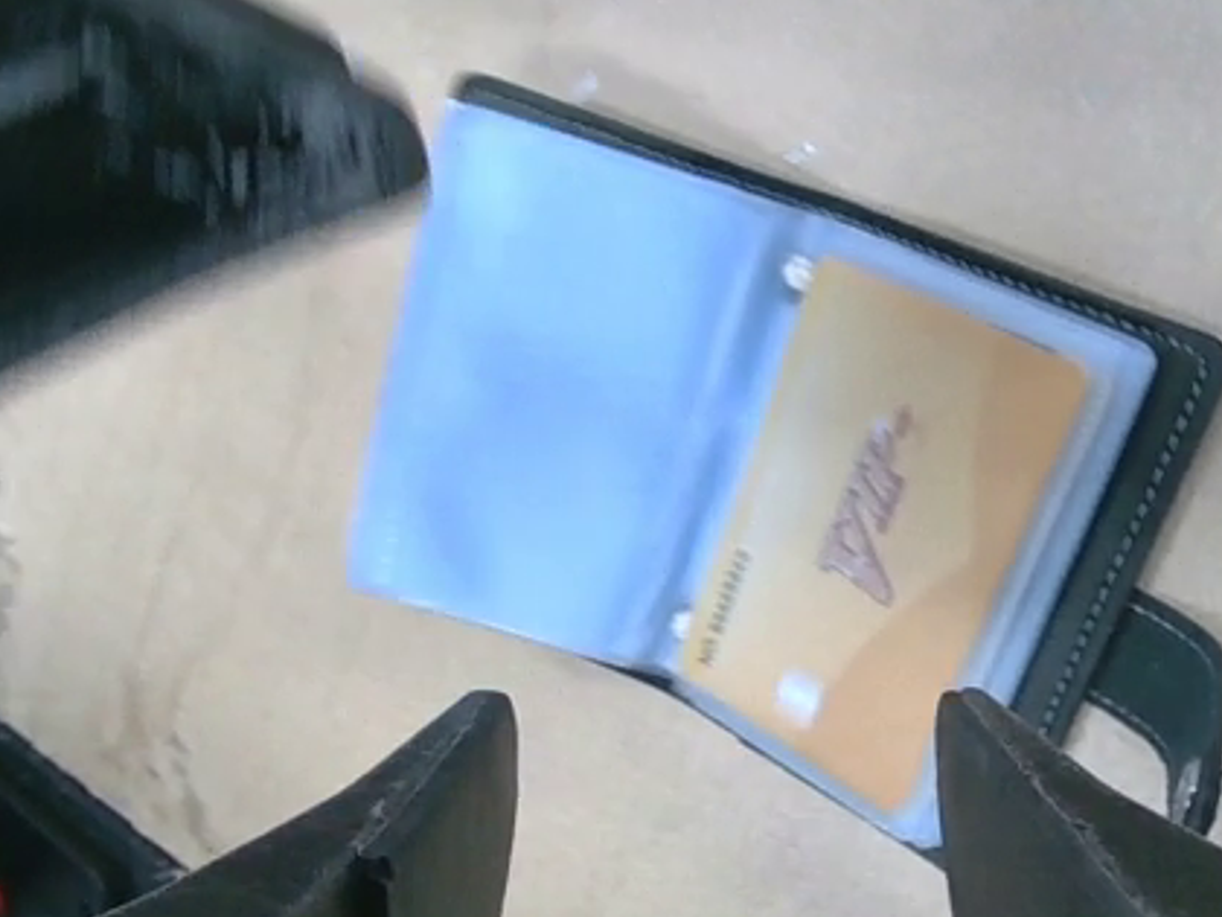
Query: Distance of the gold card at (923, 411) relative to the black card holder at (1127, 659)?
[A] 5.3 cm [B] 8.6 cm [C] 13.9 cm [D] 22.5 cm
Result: [A] 5.3 cm
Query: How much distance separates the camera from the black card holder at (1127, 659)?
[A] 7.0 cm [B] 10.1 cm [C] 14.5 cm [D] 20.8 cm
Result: [D] 20.8 cm
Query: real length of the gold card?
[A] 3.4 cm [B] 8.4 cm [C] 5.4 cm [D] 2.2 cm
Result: [B] 8.4 cm
